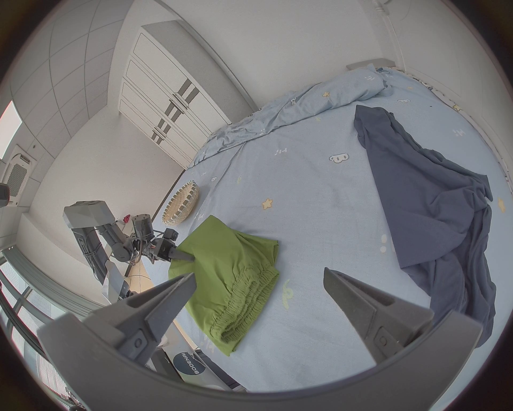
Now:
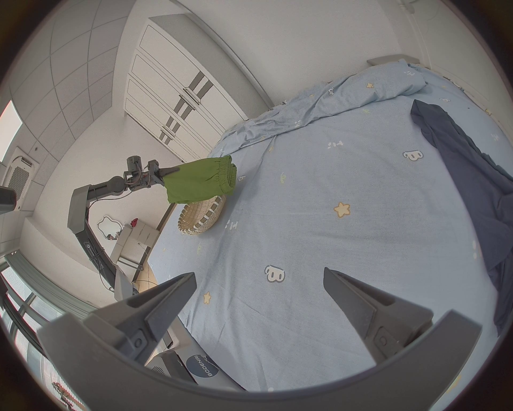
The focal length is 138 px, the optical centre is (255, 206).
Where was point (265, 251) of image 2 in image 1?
hidden
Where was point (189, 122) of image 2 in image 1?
[178, 124]
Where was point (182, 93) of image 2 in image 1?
[171, 98]
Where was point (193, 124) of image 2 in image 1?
[182, 127]
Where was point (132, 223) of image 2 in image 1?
[124, 219]
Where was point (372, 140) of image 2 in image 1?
[309, 147]
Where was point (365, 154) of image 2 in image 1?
[298, 159]
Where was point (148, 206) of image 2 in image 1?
[139, 204]
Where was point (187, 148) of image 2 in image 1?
[177, 148]
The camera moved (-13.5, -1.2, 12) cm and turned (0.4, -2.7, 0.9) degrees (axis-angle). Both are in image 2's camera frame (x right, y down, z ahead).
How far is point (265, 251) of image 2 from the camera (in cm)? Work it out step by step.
Match in image 1: hidden, so can't triangulate
Depth by eye ≈ 32.8 cm
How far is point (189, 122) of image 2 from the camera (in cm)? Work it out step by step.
Match in image 1: (178, 124)
Lens distortion: too large to triangulate
Depth by eye ≈ 144.3 cm
